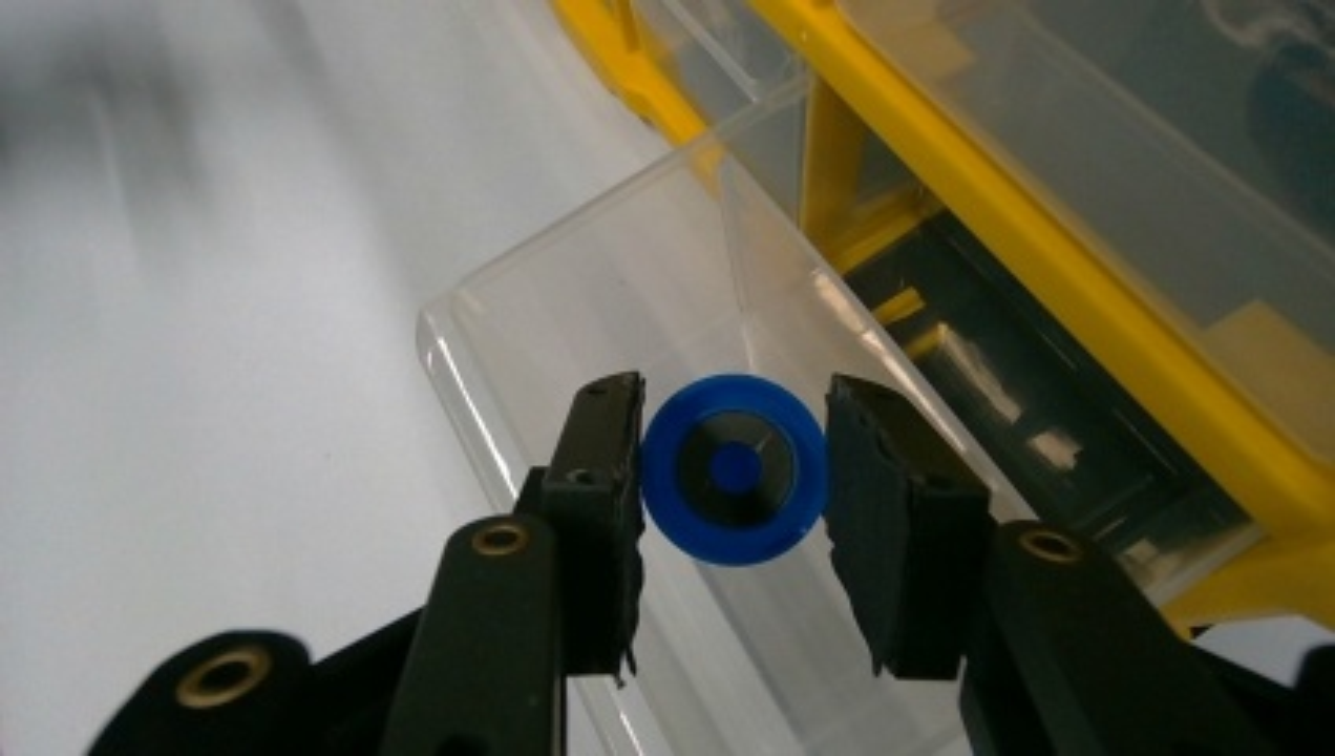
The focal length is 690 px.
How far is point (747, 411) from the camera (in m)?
0.09
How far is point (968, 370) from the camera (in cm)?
20.9
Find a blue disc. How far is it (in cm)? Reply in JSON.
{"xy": [735, 442], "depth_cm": 8.9}
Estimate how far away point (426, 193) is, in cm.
29.0
